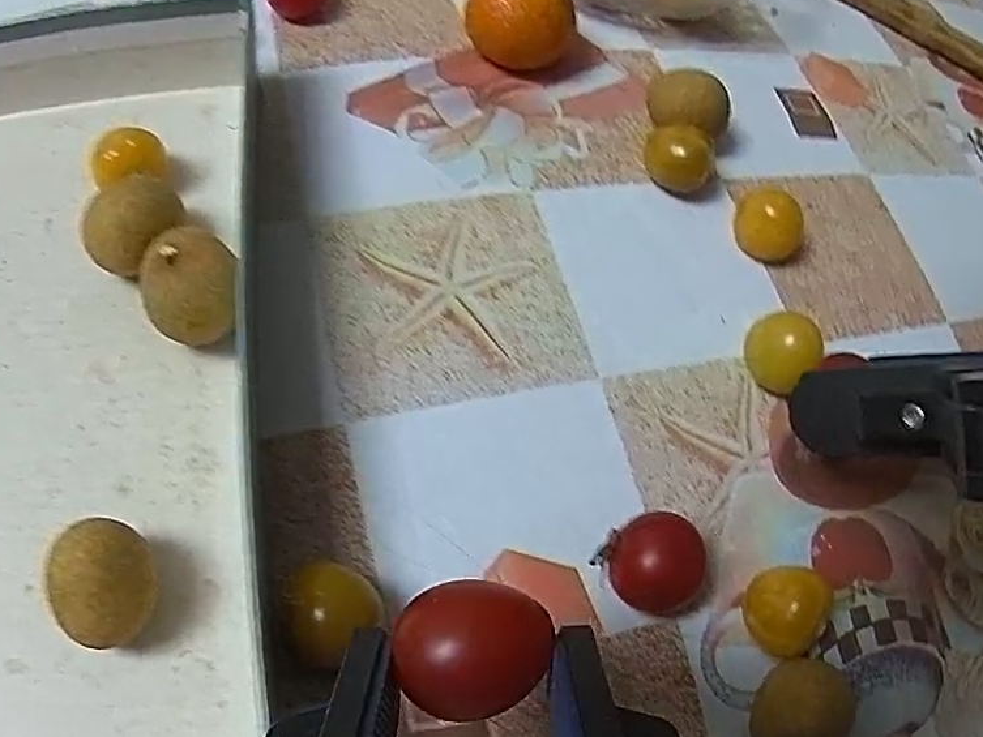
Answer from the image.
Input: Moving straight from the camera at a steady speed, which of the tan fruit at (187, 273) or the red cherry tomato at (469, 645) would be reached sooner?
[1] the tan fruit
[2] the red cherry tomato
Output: [2] the red cherry tomato
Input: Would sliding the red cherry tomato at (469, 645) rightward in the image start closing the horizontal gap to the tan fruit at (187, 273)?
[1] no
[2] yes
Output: [1] no
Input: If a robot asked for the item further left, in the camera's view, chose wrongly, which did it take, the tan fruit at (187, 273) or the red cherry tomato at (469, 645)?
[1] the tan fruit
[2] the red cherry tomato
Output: [2] the red cherry tomato
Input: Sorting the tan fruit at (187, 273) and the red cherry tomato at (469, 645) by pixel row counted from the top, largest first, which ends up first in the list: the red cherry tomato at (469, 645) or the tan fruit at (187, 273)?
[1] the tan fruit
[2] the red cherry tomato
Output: [2] the red cherry tomato
